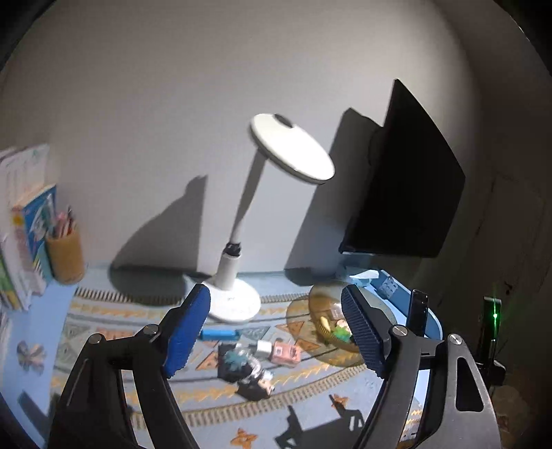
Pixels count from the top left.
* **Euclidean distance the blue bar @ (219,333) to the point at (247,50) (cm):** 59
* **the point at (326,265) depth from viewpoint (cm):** 73
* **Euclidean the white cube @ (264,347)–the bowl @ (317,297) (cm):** 23
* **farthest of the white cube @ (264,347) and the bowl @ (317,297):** bowl
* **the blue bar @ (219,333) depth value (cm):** 36
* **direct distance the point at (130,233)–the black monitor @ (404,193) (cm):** 79
